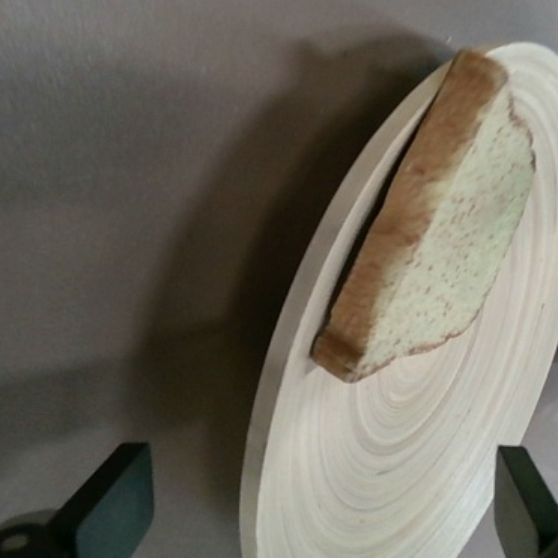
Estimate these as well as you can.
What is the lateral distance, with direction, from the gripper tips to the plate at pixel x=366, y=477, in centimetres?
Close to 1.3 centimetres right.

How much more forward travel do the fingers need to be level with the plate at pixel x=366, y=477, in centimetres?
Approx. 11.5 centimetres.

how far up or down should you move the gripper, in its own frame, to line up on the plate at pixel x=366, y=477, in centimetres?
It's 5.5 centimetres down.

